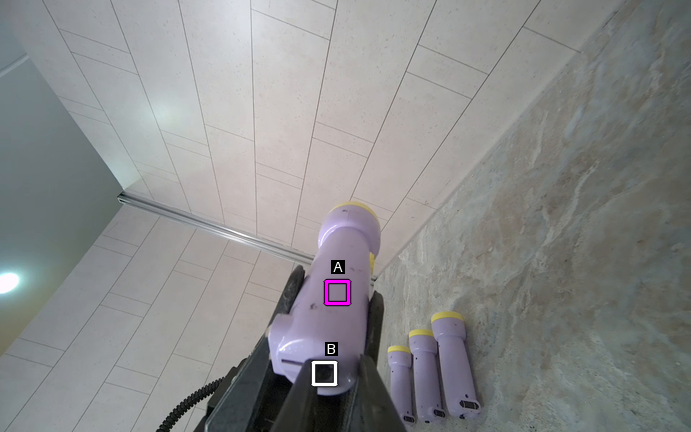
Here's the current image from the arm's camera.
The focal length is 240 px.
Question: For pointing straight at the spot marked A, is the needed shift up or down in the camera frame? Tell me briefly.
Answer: Direction: up.

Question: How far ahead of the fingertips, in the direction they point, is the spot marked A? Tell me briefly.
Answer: The spot marked A: 29 millimeters.

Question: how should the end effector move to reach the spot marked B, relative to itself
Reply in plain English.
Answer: 5 millimeters left, 6 millimeters down and 2 millimeters forward to reach the spot marked B.

